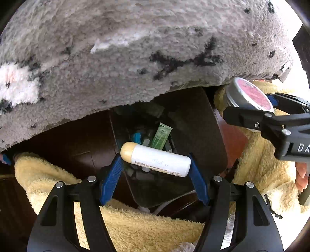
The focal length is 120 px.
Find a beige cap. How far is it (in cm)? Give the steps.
Position in the image: (128, 151)
Edge pixels: (124, 161), (130, 141)
Span in the image = √((130 - 124)² + (161 - 141)²) = 21 px
True span ≈ 1.9 cm
Distance from the camera = focal length × true span / span in the image = 120 × 1.9 / 21 = 10.9 cm
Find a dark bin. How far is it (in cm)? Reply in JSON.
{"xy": [196, 124], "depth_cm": 23.2}
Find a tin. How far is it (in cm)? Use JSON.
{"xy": [250, 95], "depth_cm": 9.2}
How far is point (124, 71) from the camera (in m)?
0.10
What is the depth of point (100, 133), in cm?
34.5
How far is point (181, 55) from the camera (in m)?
0.10
